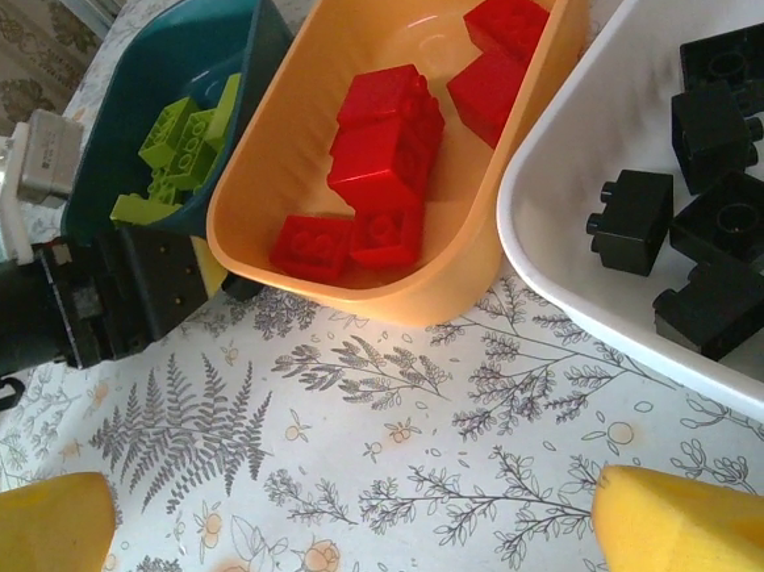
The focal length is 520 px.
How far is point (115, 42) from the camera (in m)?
0.66
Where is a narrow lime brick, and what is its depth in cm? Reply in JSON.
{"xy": [157, 150], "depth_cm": 41.6}
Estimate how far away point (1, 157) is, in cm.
25.8
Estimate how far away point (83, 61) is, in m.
0.74
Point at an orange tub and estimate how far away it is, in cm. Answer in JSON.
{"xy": [362, 28], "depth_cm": 34.4}
